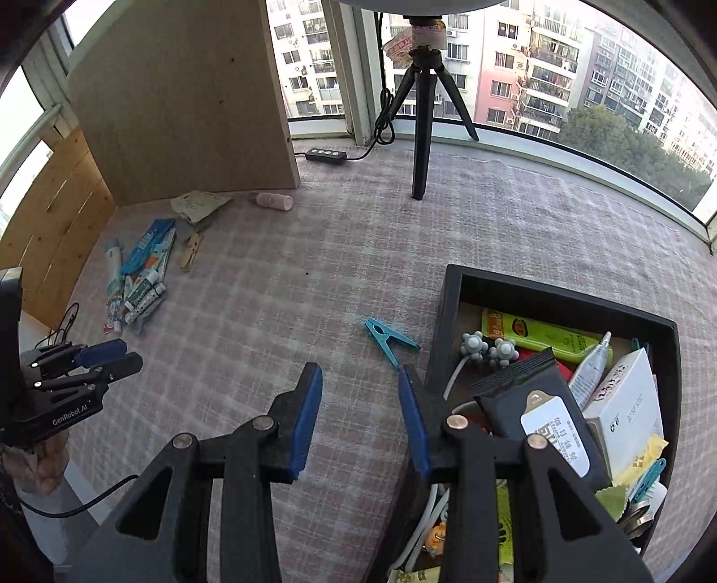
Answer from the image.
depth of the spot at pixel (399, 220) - 33.2 centimetres.
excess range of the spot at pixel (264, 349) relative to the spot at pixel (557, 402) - 11.9 centimetres.
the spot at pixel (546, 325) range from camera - 23.7 centimetres.
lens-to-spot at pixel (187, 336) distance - 30.0 centimetres.
